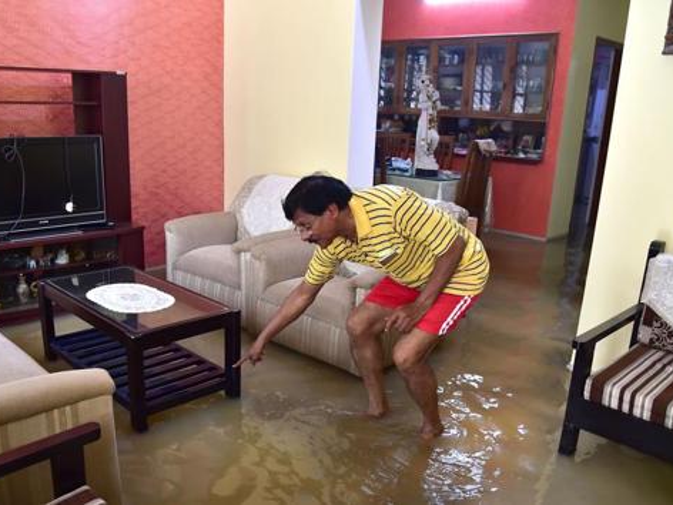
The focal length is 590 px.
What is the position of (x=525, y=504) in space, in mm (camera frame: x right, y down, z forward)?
(653, 875, 2108)

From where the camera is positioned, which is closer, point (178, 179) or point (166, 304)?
point (166, 304)

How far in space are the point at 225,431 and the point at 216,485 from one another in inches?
14.2

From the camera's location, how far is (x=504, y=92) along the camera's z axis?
19.9 ft

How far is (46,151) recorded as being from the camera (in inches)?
136

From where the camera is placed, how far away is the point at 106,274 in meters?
3.12

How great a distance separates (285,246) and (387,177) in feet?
6.73

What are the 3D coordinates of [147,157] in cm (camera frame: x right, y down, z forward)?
(-138, -70, 424)

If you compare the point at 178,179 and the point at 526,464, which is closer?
the point at 526,464

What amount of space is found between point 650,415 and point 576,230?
15.8 ft

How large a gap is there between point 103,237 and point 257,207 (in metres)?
1.03

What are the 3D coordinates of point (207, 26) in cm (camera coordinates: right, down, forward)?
(-98, -171, 441)

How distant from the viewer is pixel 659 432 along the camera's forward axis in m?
2.15

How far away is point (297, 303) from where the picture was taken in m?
2.29

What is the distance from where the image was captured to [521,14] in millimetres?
5844

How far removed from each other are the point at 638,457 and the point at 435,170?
9.90ft

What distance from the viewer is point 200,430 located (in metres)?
2.42

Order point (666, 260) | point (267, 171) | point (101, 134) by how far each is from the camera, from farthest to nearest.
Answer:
point (267, 171)
point (101, 134)
point (666, 260)

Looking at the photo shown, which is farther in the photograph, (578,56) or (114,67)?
(578,56)

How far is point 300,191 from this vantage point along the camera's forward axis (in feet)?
6.48

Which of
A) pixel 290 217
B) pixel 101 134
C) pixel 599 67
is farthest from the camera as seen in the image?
pixel 599 67

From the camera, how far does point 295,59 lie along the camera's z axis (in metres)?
4.08

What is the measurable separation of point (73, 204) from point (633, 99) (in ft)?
10.3
